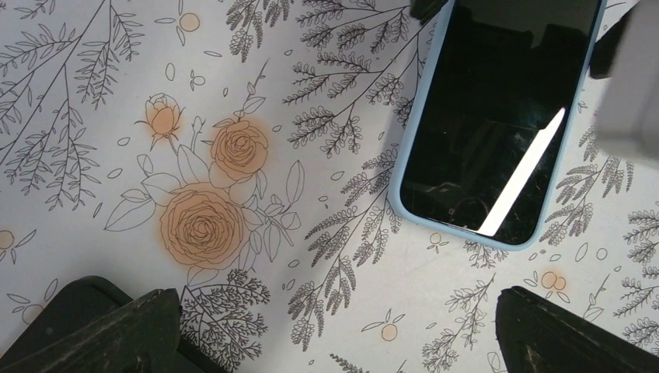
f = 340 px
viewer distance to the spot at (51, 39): 155 millimeters
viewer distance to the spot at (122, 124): 157 millimeters
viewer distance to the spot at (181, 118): 160 millimeters
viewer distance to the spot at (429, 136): 159 millimeters
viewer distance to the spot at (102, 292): 148 millimeters
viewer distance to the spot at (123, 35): 158 millimeters
